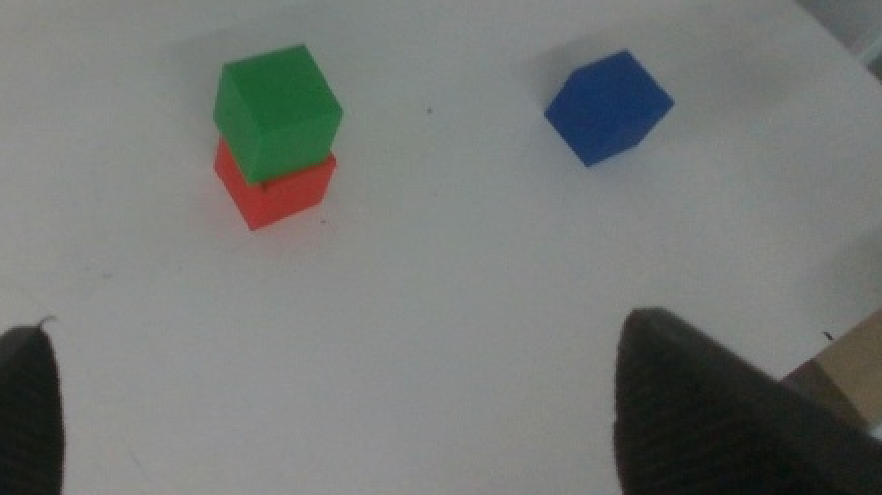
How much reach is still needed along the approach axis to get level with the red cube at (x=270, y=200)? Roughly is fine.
approximately 37 cm

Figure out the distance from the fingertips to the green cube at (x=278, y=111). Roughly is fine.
approximately 35 cm

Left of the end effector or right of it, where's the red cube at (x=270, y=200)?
left

